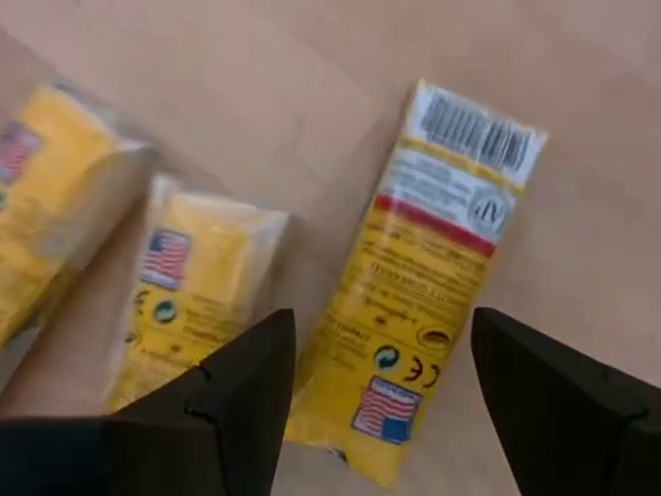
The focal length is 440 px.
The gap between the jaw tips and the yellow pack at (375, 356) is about 1.0cm.
